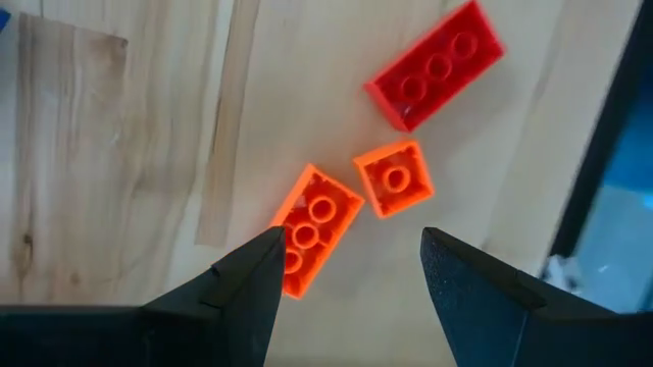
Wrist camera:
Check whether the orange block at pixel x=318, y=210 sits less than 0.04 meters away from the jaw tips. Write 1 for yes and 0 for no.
0
